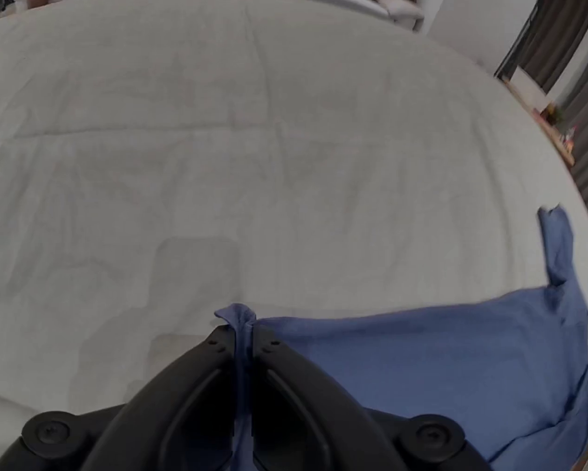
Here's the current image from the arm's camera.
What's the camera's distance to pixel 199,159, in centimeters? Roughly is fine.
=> 19 cm.
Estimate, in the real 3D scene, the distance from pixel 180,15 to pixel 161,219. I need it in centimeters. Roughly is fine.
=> 40 cm.
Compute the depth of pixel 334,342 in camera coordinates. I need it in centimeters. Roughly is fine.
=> 16 cm.
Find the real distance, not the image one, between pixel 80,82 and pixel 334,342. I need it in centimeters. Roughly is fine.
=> 35 cm.
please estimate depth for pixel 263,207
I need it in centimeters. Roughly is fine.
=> 19 cm.
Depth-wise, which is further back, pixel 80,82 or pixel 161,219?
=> Pixel 80,82.
